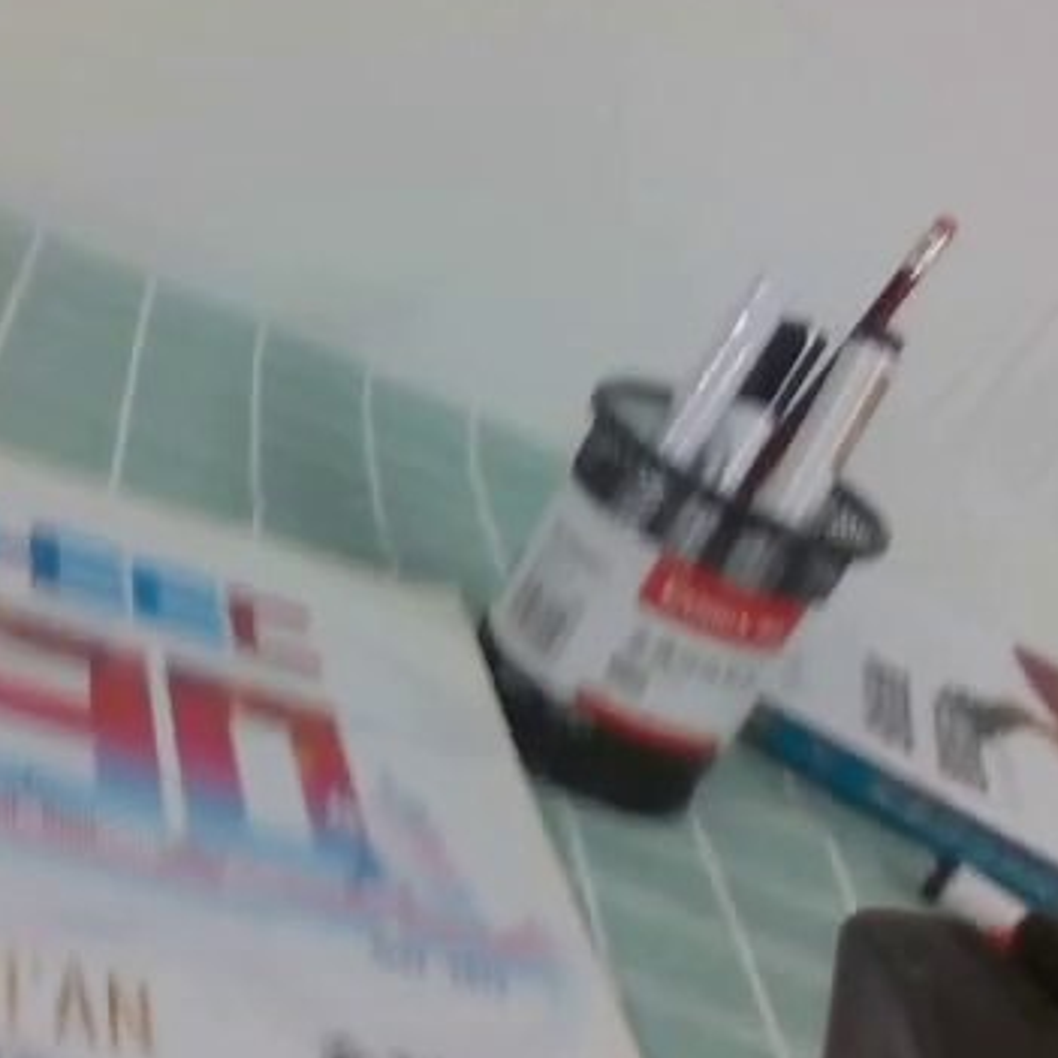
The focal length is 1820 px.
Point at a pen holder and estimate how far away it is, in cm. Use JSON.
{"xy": [646, 613], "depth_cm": 51.9}
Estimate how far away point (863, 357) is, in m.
0.524
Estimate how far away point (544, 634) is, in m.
0.538
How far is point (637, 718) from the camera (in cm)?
53.2
